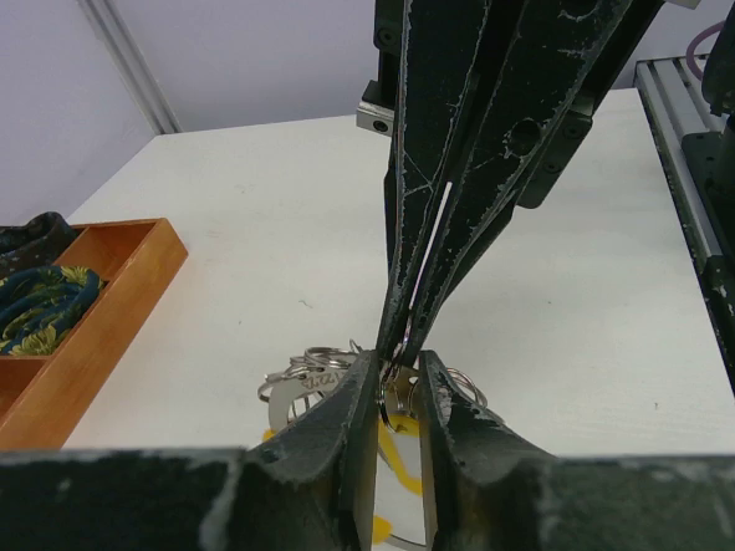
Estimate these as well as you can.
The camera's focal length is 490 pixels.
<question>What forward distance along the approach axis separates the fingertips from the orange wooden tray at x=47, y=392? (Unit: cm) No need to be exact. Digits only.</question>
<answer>9</answer>
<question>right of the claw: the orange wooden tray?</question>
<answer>no</answer>
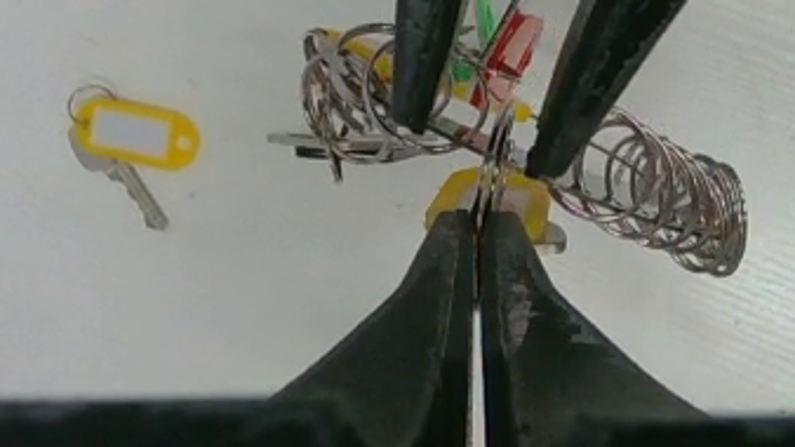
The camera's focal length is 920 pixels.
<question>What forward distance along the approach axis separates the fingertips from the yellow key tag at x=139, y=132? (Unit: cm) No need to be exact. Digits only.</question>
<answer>13</answer>
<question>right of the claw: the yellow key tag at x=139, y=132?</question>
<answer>no</answer>
